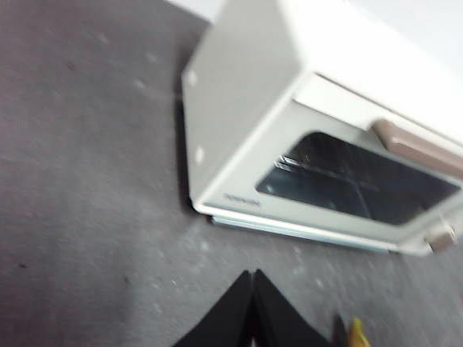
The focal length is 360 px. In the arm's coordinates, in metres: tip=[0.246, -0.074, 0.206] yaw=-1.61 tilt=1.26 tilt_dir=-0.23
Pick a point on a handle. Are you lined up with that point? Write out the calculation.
Handle: at (399, 141)
Spot straight below the gripper: below the image
Offset right in the image ≈ 0.117 m
Offset up in the image ≈ 0.155 m
Image right, in the arm's axes = (cos(yaw), sin(yaw)) = (cos(-1.61), sin(-1.61)) = (-0.039, -0.999)
Image up, in the arm's axes = (-sin(yaw), cos(yaw)) = (0.999, -0.039)
Move = offset right × image right + offset up × image up = 0.117 × (-0.039, -0.999) + 0.155 × (0.999, -0.039) = (0.150, -0.123) m
Target = tip + move = (0.246, -0.074) + (0.150, -0.123) = (0.396, -0.197) m
Distance to move = √(0.150² + (-0.123)²) = 0.194 m
Lined up (within 0.02 m)? 0.194 ≥ 0.02, so no
